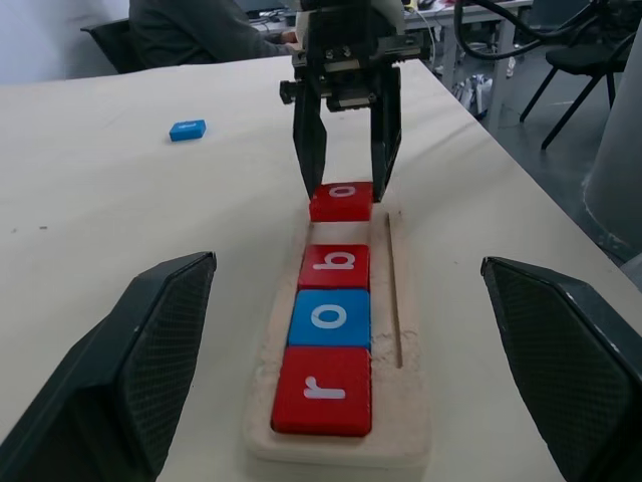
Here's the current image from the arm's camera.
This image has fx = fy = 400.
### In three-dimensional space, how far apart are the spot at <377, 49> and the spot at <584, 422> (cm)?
Roughly 18.7 centimetres.

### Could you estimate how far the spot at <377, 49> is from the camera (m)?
Roughly 0.199 metres.

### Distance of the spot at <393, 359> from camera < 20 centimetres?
Yes.

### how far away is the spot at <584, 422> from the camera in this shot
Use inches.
Roughly 2.5 inches.

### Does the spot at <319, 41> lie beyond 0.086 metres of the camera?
Yes.

